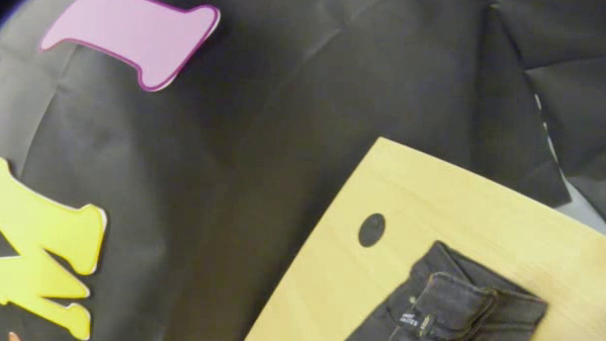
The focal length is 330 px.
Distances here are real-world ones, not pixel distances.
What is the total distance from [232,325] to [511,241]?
58.2 cm

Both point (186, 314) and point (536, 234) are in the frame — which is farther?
point (186, 314)

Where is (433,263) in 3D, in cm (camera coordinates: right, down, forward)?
(14.1, 11.3, 31.3)

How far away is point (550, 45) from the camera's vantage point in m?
0.516

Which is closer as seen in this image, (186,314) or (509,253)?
(509,253)

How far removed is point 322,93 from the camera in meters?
0.545

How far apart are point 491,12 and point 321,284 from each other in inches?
27.90

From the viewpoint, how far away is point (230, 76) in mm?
482

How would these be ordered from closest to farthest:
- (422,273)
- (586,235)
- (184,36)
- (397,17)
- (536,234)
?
(586,235) → (536,234) → (422,273) → (184,36) → (397,17)

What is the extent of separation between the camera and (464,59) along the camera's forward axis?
0.563 metres

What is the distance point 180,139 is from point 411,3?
0.478 meters

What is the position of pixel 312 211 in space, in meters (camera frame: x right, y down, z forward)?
(0.018, 0.087, 0.605)

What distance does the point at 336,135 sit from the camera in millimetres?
580

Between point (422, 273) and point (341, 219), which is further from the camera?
point (341, 219)

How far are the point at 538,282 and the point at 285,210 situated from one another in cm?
44.5

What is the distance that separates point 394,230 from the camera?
0.413 metres

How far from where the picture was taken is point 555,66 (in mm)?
546

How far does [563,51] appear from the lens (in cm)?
50.2

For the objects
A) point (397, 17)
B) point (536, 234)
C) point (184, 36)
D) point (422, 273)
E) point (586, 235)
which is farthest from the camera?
point (397, 17)

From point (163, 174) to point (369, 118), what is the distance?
374 mm

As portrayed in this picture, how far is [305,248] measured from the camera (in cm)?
58.5

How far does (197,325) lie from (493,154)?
806mm

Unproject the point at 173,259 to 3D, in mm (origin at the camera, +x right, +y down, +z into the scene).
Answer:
(-238, 160, 520)
